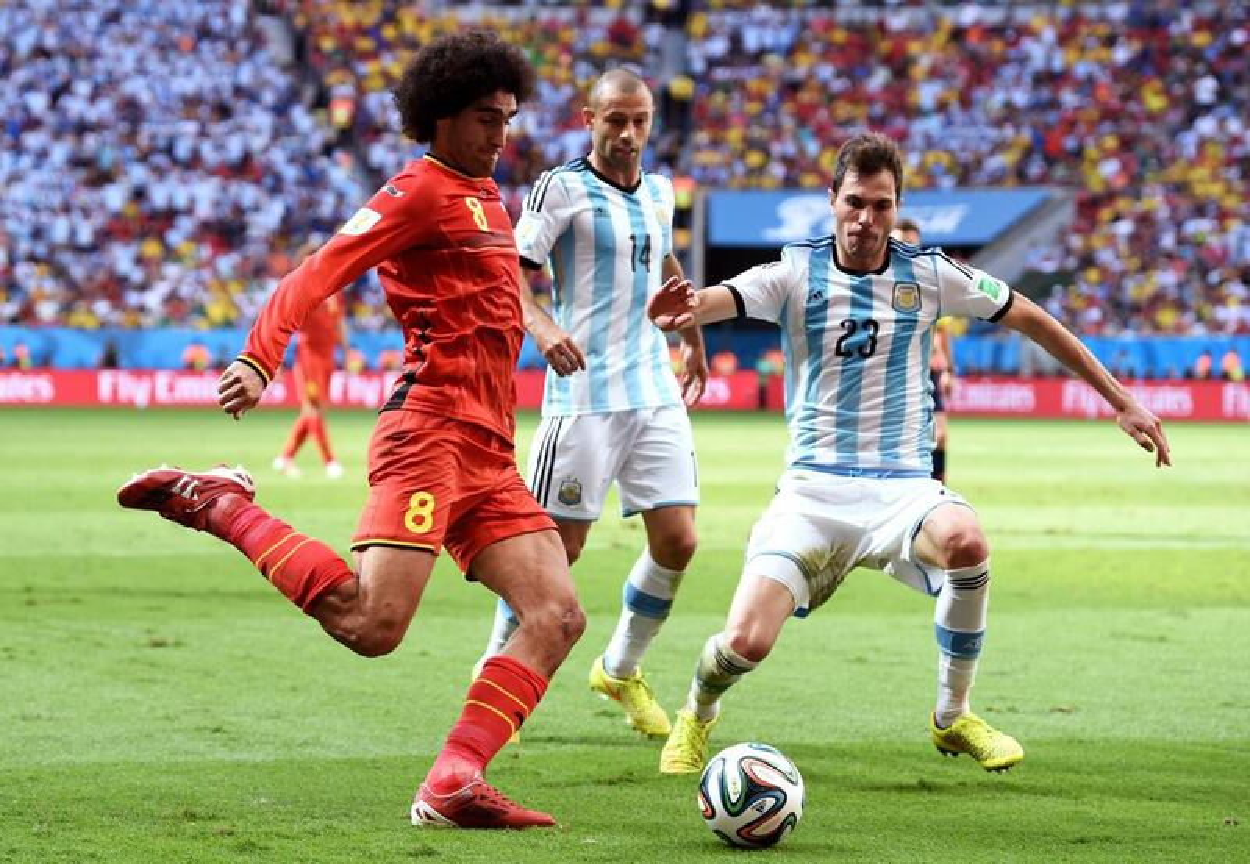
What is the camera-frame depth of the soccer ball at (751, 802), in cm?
510.9
